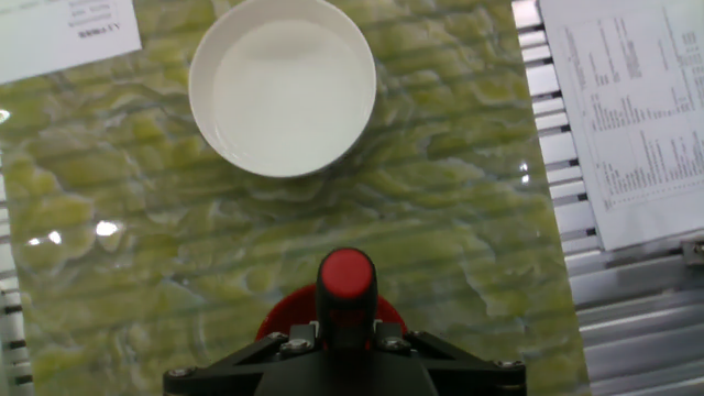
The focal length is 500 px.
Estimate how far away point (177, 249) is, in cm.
55.8
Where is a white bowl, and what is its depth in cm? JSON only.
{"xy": [282, 78], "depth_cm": 54.5}
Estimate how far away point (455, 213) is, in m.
0.555
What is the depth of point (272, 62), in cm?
54.5
